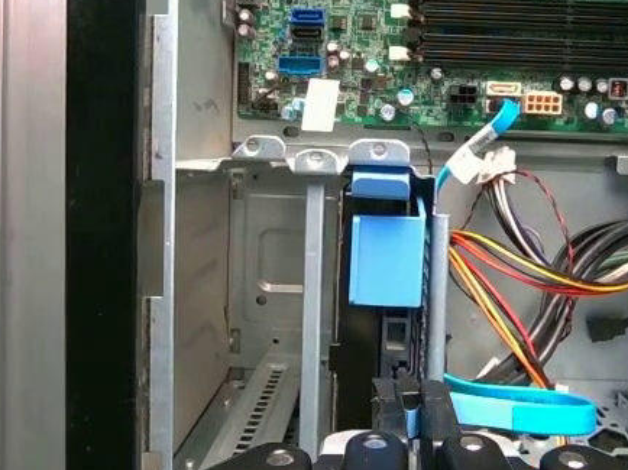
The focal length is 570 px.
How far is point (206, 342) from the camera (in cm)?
26.6
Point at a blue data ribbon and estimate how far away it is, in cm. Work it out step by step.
Location: (518, 408)
Endpoints: (515, 431), (522, 388)
Apparent size = √((522 − 515)² + (431 − 388)²) = 44 px
True size ≈ 1.5 cm
Distance = focal length × true size ÷ apparent size = 570 × 1.5 ÷ 44 = 19.4 cm
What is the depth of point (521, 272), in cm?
24.7
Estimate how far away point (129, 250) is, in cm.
14.9
